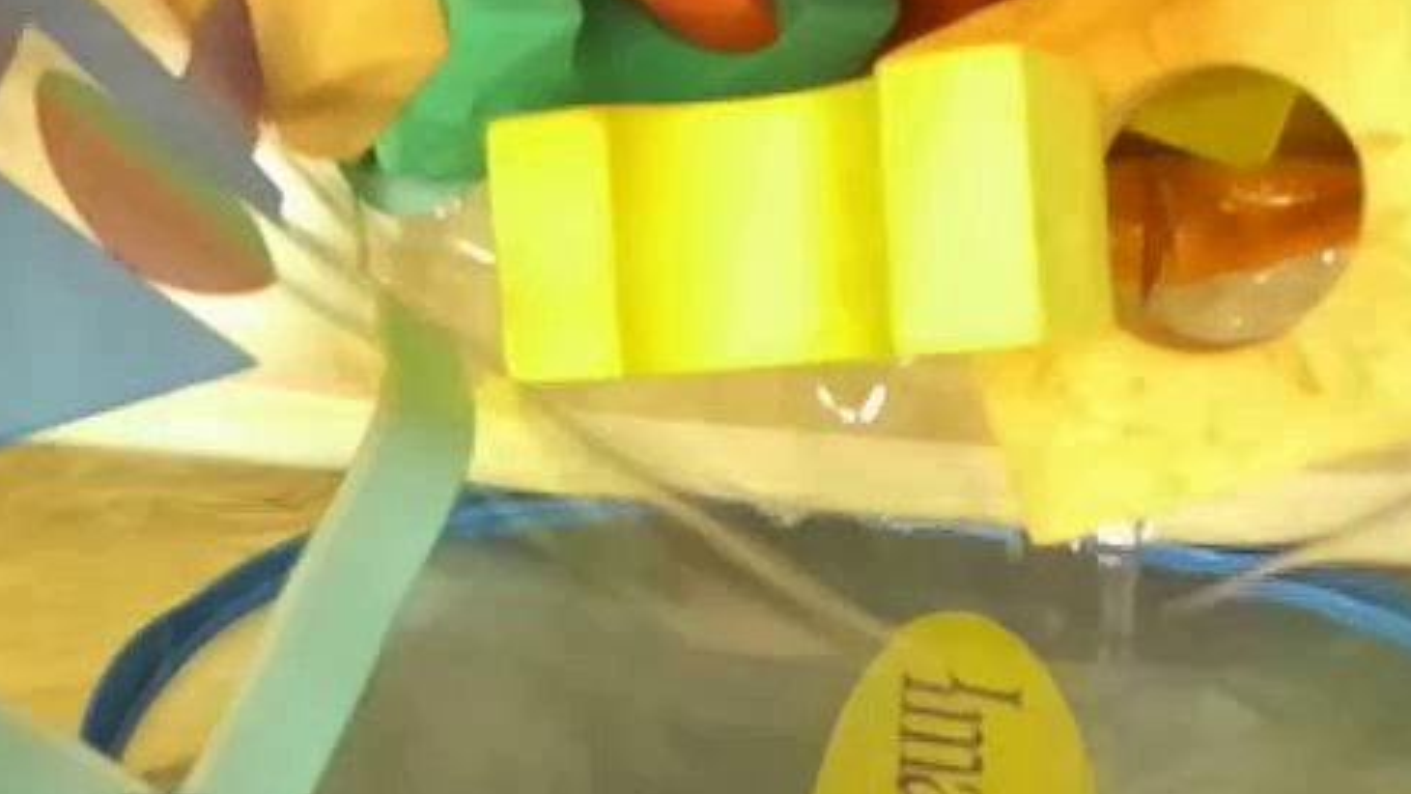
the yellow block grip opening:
0.036 m
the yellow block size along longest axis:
0.081 m
